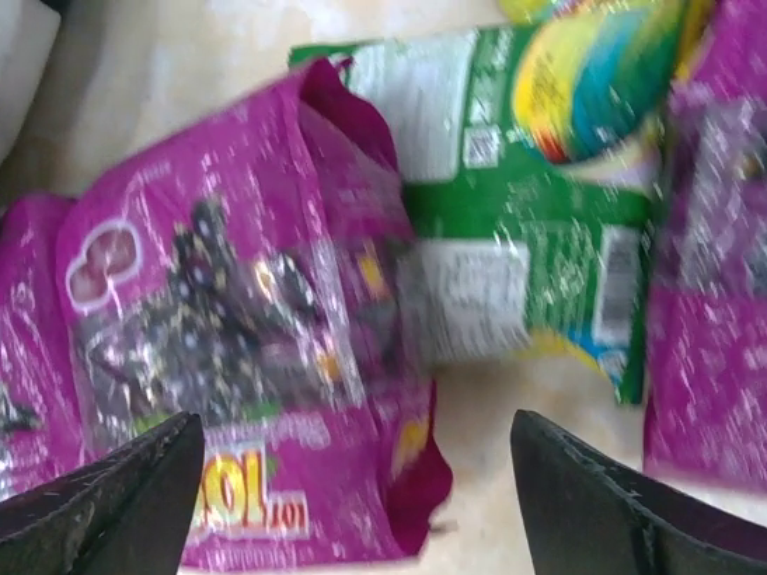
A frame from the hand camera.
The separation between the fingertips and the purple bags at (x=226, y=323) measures 6cm.
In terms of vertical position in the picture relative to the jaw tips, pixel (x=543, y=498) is further down.
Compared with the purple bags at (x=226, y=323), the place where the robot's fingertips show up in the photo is lower.
